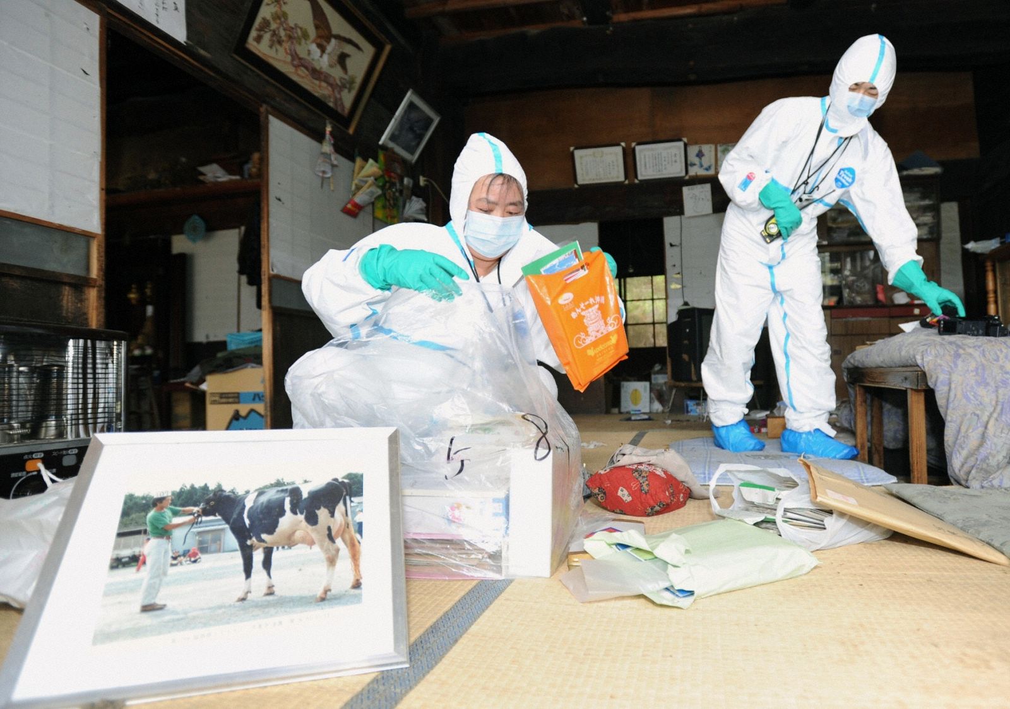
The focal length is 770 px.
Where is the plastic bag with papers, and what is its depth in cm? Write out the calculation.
Location: (457, 429)
Edge pixels: (379, 312), (553, 571)
Size in the image = √((553 - 379)² + (571 - 312)²) = 312 px
Actual size ≈ 61.7 cm
Depth = focal length · actual size / size in the image = 770 · 61.7 / 312 = 152.3 cm
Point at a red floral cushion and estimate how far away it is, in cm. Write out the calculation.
Location: (639, 490)
Edge pixels: (586, 484), (690, 494)
Size in the image = √((690 - 586)² + (494 - 484)²) = 104 px
Actual size ≈ 26.0 cm
Depth = focal length · actual size / size in the image = 770 · 26.0 / 104 = 192.5 cm
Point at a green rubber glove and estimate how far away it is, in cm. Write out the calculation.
Location: (412, 272)
Edge pixels: (362, 262), (468, 279)
Size in the image = √((468 - 362)² + (279 - 262)²) = 107 px
Actual size ≈ 23.7 cm
Depth = focal length · actual size / size in the image = 770 · 23.7 / 107 = 170.6 cm
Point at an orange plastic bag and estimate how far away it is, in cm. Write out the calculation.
Location: (582, 318)
Edge pixels: (570, 267), (596, 378)
Size in the image = √((596 - 570)² + (378 - 267)²) = 114 px
Actual size ≈ 25.6 cm
Depth = focal length · actual size / size in the image = 770 · 25.6 / 114 = 172.9 cm
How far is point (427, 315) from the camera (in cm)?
162.0
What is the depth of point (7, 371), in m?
1.811
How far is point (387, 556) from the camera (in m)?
1.113
